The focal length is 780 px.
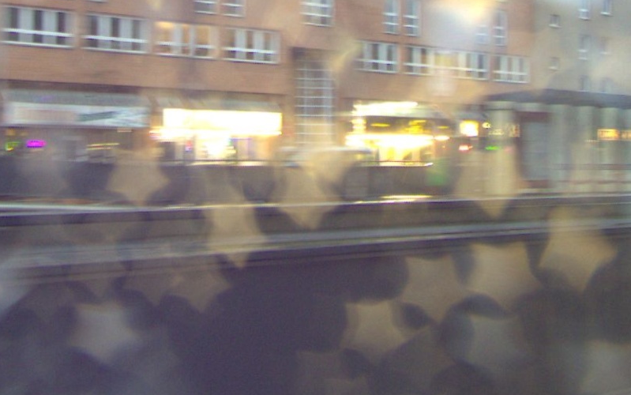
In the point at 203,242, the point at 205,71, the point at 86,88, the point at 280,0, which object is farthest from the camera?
the point at 280,0

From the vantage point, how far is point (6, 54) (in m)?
32.6

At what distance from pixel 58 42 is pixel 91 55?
5891mm

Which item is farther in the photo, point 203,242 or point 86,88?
point 86,88

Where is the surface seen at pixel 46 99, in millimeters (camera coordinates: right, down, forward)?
(-12072, -4189, 33369)

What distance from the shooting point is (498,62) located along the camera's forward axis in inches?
2091

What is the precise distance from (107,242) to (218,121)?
2798 cm

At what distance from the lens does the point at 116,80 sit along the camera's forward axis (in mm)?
36893

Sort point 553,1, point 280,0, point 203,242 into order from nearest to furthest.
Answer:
point 203,242, point 280,0, point 553,1

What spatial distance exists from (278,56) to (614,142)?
20180 millimetres

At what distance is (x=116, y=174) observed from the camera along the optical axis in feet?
51.2

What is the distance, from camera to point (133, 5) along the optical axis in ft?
119

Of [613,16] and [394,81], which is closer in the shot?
[394,81]

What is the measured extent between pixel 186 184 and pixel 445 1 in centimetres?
3681

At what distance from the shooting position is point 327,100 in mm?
45182

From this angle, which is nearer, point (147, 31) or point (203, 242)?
point (203, 242)

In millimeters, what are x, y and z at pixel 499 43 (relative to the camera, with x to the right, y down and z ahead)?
(11680, -9758, 52970)

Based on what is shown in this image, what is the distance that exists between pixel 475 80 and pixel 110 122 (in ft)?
81.6

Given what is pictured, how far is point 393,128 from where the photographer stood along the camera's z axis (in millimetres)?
46718

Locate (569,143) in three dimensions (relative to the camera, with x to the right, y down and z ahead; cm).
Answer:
(733, -161, 2463)

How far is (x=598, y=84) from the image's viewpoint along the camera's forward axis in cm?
5924

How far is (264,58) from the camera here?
41.2 meters

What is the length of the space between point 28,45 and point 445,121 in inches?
839
